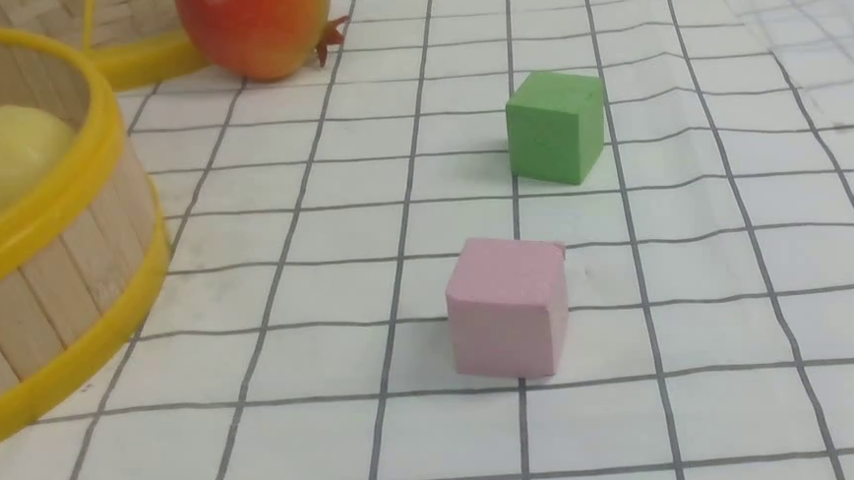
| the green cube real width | 4.3 centimeters |
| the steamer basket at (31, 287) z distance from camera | 29.0 centimeters |
